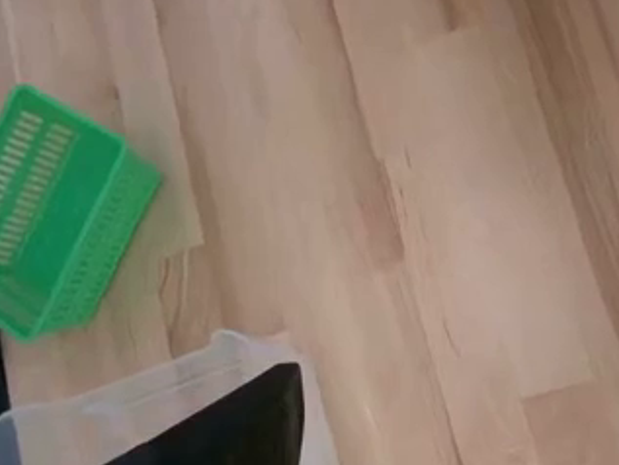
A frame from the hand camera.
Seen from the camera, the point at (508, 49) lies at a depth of 40.4 cm.
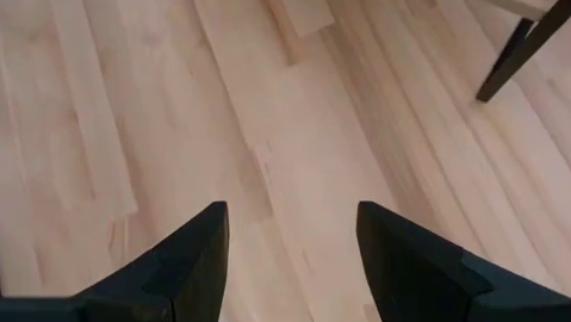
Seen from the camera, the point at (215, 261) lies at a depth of 8.2 cm.
